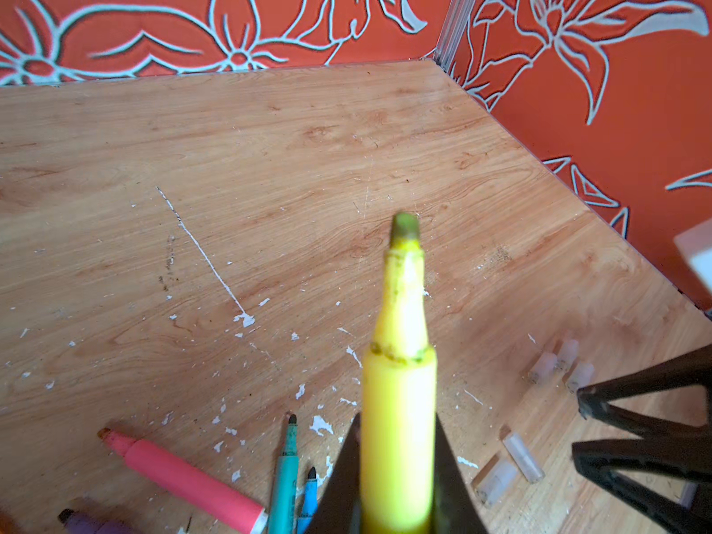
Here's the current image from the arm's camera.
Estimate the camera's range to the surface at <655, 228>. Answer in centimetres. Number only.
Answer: 46.5
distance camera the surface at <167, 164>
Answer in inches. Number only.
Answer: 14.1
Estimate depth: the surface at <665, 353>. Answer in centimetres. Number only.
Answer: 33.9
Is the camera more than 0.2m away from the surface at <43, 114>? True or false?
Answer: True.
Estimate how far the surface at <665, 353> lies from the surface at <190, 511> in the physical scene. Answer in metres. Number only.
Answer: 0.514
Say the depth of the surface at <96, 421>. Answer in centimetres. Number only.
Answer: 23.2
